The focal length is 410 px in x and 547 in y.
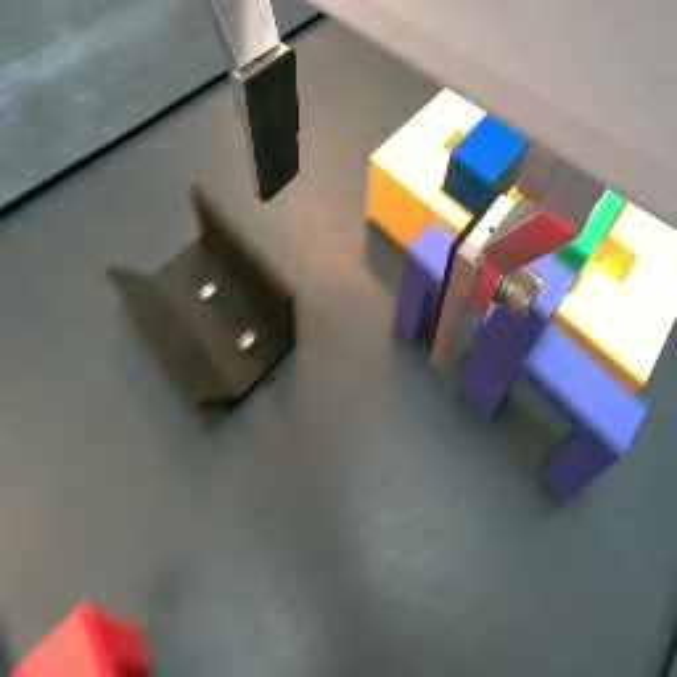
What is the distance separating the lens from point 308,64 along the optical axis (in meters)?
0.496

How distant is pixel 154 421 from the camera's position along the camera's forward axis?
29.9 cm

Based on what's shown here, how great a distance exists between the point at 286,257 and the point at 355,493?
0.168 meters

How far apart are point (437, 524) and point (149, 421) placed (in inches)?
8.25

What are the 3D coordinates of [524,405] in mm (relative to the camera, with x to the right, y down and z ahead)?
(146, 38, 310)

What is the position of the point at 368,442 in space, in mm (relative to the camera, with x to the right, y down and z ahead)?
(27, 56, 295)

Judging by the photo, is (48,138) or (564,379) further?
(48,138)

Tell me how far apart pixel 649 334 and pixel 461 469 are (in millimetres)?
141

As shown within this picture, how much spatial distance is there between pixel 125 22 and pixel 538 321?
45.2 centimetres

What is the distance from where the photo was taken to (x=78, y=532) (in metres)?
0.265

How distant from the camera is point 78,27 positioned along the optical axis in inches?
15.90

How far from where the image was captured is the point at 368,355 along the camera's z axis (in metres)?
0.326

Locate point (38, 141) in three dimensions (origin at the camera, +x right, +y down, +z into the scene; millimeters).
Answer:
(-281, -142, 393)

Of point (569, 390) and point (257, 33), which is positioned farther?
point (569, 390)

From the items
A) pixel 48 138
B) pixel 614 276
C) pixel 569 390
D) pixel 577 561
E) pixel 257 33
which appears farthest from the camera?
pixel 48 138

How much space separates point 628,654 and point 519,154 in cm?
25.7

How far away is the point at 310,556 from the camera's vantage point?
0.860 feet

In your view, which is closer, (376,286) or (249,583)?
(249,583)

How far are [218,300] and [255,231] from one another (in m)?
0.069

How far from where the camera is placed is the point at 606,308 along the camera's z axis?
0.281m

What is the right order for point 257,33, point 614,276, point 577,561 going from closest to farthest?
1. point 257,33
2. point 577,561
3. point 614,276

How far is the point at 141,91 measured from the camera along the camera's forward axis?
1.422 ft

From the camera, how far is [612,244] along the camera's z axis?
31.4 cm
